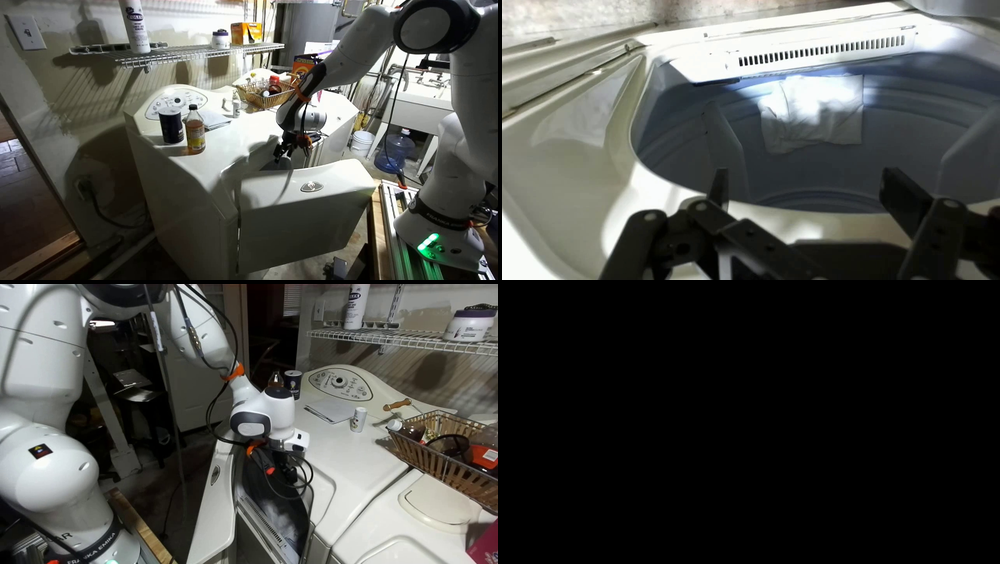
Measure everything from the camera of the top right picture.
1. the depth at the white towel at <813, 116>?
~0.749 m
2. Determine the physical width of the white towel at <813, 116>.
~0.266 m
